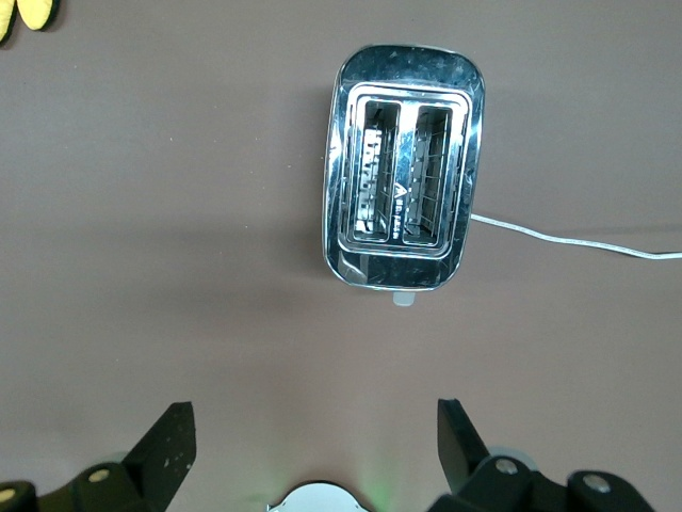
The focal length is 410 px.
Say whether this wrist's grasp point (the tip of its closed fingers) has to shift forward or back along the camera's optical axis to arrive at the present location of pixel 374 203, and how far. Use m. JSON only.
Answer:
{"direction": "forward", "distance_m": 0.340}

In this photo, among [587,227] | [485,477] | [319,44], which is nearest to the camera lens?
[485,477]

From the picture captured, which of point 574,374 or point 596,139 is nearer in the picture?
point 596,139

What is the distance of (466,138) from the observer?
0.415 metres

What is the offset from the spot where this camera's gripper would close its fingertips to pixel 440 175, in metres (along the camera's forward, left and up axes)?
(0.285, -0.117, 0.149)

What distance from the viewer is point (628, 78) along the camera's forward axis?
0.564 m

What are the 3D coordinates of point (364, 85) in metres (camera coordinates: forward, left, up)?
(0.402, -0.021, 0.168)

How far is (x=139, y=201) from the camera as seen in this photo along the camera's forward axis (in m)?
0.604

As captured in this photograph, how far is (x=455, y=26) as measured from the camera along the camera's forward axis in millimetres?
554

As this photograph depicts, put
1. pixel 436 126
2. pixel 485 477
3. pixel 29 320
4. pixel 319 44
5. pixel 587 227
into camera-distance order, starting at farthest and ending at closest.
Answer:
pixel 29 320, pixel 587 227, pixel 319 44, pixel 436 126, pixel 485 477

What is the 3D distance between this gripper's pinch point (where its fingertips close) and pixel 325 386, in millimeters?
527

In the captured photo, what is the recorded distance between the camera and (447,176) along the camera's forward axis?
426 millimetres

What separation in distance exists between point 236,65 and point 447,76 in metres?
0.313

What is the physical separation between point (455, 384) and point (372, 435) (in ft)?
0.536

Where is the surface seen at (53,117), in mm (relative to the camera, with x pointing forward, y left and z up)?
(581, 412, 199)

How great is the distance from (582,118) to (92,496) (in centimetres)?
67.2

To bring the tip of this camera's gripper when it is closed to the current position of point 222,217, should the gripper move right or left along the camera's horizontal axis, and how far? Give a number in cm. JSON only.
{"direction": "left", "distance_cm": 16.9}

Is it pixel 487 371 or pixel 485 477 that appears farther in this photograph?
pixel 487 371

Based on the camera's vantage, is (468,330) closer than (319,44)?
No

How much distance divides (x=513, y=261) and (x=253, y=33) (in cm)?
49.5

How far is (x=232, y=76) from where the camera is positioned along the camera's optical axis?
1.869 ft

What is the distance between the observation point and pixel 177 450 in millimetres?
134

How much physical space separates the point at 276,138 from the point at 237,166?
0.232 feet

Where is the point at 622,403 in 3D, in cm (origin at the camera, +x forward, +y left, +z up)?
(67.0, -45.8, -23.9)

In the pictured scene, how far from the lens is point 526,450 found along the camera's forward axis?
69.0 centimetres

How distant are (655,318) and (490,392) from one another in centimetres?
27.9

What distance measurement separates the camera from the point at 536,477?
0.337 feet
